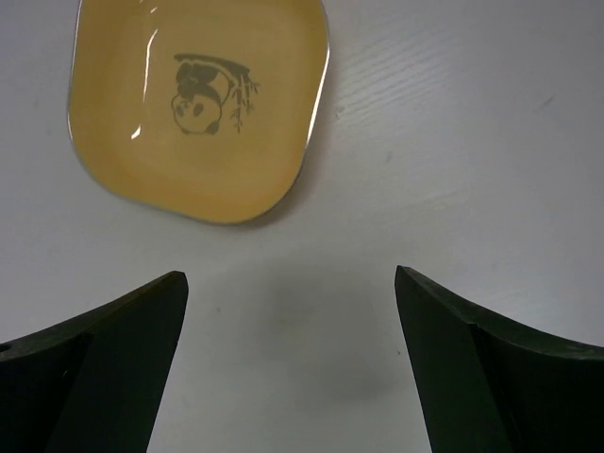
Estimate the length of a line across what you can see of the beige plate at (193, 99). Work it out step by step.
Physical size ≈ 14.3 cm
Edge pixels: (69, 111), (315, 111)
Apparent size = 315 - 69 = 246 px
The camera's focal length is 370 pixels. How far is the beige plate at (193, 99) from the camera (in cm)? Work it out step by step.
Distance from the camera = focal length * physical size / apparent size = 370 * 14.3 / 246 = 21.5 cm
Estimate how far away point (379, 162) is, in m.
0.226
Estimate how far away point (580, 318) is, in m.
0.221
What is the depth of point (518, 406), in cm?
6.4
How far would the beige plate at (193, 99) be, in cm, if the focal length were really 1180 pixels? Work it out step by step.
Distance from the camera = focal length * physical size / apparent size = 1180 * 14.3 / 246 = 68.6 cm
